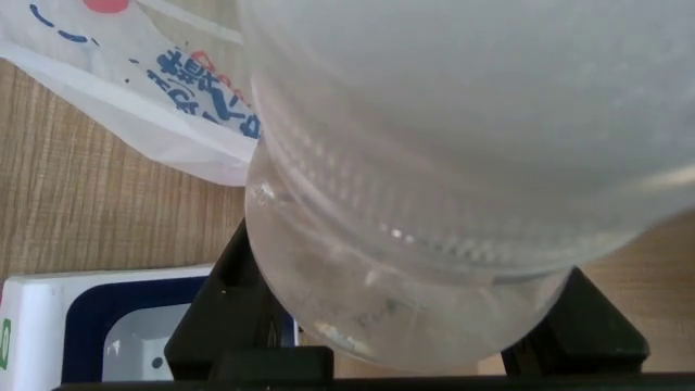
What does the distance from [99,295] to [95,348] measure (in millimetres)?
17

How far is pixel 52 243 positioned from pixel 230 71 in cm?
14.8

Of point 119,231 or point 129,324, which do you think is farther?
point 119,231

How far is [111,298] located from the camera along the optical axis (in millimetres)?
125

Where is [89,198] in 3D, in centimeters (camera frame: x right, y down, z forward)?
(-12.9, 0.2, 17.8)

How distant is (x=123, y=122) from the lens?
130mm

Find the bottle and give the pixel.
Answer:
(436, 196)

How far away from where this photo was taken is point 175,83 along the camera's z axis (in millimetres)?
213

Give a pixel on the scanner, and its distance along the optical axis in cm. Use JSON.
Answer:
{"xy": [98, 332], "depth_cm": 12.0}

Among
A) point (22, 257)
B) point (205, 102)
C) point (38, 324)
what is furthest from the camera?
point (205, 102)

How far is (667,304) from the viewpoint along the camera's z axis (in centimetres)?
29.3

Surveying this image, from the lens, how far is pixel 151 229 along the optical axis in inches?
7.61

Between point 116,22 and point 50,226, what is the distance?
0.12 metres

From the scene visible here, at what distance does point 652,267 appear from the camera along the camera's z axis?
1.005 ft

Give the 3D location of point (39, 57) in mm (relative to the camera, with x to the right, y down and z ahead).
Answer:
(-95, -43, 109)

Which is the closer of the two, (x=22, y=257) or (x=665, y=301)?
(x=22, y=257)

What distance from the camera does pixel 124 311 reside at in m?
0.13

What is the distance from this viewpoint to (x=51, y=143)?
0.17 m

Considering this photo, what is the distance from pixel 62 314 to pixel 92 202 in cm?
7.9
